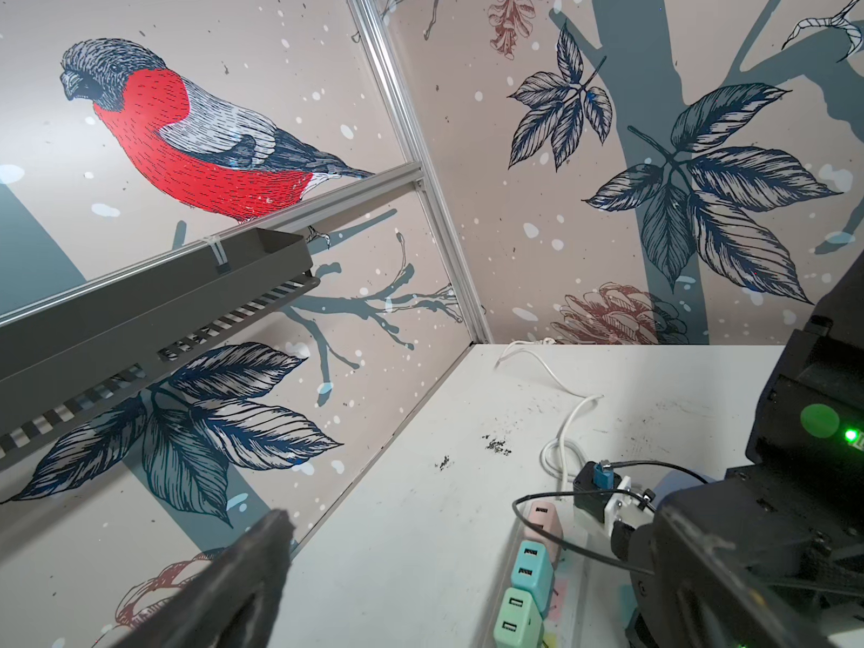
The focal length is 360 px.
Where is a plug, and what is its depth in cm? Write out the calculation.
Location: (534, 572)
Opposite edges: (511, 574), (552, 581)
Size in pixels = √((552 − 511)² + (581 − 574)²) = 42 px
True size ≈ 4.0 cm
Depth = focal length × true size / size in pixels = 360 × 4.0 / 42 = 34.3 cm
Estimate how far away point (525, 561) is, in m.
0.34
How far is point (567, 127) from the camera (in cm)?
60.7
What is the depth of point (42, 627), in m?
0.38
